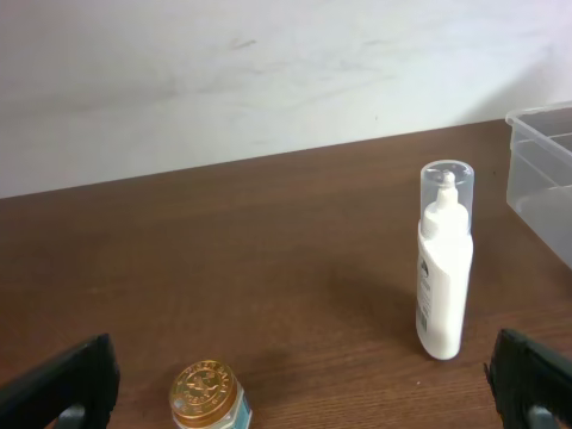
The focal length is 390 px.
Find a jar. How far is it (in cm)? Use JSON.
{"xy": [207, 396], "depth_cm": 21.9}
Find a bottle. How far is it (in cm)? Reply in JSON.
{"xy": [445, 269], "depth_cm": 22.5}
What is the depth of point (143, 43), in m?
0.53
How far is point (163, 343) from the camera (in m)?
0.32
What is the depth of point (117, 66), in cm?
54.4
